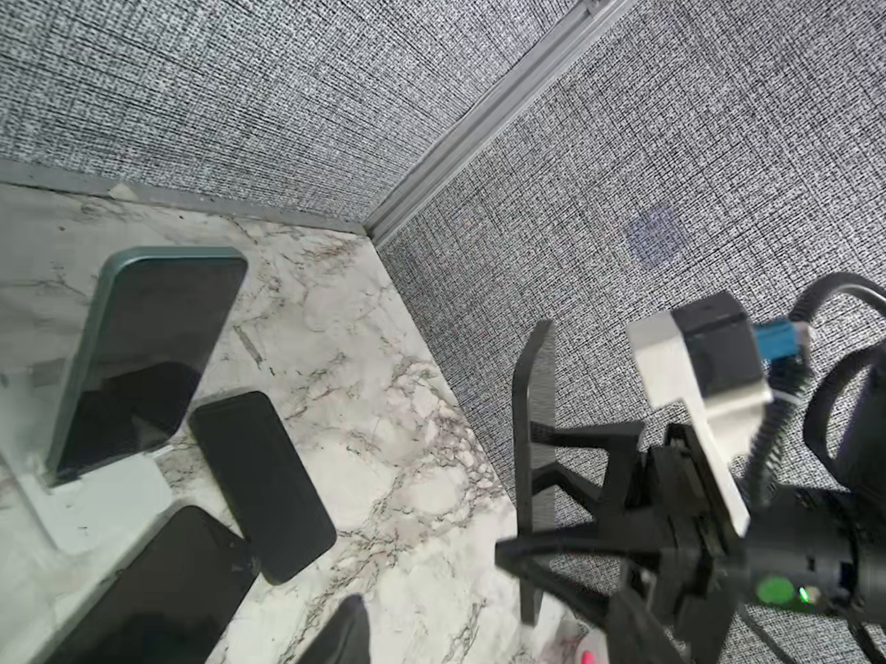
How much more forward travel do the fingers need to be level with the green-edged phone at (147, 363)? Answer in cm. 15.8 cm.
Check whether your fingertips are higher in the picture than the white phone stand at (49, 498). No.
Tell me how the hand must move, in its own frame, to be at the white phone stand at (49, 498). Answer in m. Left 0.255 m / down 0.100 m / forward 0.146 m.
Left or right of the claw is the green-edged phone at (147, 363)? Left.
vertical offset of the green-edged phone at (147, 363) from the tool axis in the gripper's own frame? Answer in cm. Down 2.4 cm.
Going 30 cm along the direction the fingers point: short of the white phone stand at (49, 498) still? No.
